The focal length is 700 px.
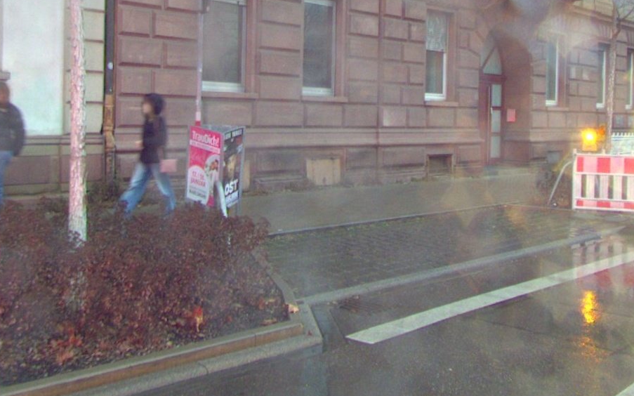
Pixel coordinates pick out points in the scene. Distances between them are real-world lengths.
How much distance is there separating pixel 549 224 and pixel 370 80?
4631 mm

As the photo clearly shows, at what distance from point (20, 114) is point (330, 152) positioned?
21.1 feet

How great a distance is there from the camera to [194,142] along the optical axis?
7.98m

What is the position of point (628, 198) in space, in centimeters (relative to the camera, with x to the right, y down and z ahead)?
(499, -3, 1197)

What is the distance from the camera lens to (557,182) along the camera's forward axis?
12.9 meters

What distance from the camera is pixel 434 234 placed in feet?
30.5

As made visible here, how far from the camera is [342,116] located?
1329 cm

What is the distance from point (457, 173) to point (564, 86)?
19.1 ft

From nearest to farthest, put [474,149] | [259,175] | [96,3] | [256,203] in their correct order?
1. [96,3]
2. [256,203]
3. [259,175]
4. [474,149]

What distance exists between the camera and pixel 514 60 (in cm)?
1859

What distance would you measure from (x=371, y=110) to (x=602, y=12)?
10.3 metres

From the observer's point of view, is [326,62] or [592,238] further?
[326,62]

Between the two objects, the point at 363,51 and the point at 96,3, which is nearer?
the point at 96,3

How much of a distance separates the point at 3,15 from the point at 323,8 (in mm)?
6292

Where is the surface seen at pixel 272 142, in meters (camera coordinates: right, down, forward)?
(-0.78, -0.90, 11.92)

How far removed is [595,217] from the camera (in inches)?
460

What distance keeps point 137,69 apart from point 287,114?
10.3 ft

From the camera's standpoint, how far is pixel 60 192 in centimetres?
931

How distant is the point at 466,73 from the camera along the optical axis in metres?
16.0

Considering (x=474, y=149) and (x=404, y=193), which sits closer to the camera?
(x=404, y=193)

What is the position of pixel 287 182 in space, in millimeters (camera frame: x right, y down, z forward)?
(-533, -271, 12205)

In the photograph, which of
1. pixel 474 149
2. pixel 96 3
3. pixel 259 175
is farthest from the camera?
pixel 474 149

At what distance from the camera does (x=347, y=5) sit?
13.2m
